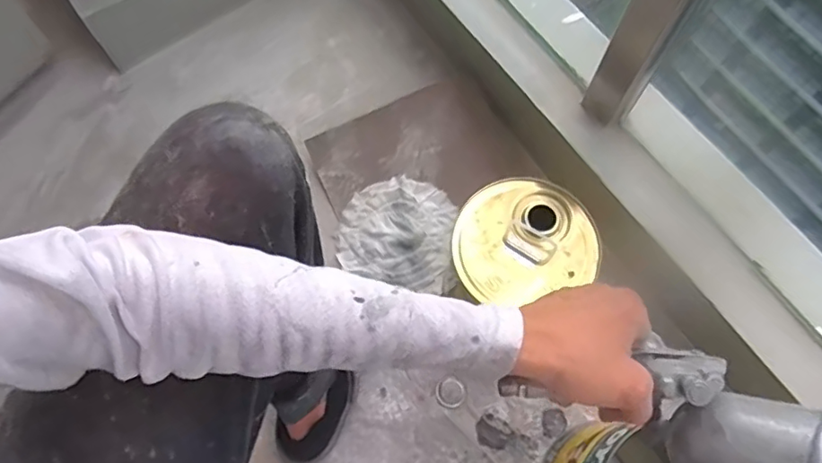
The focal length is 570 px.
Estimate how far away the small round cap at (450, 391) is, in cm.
75.1
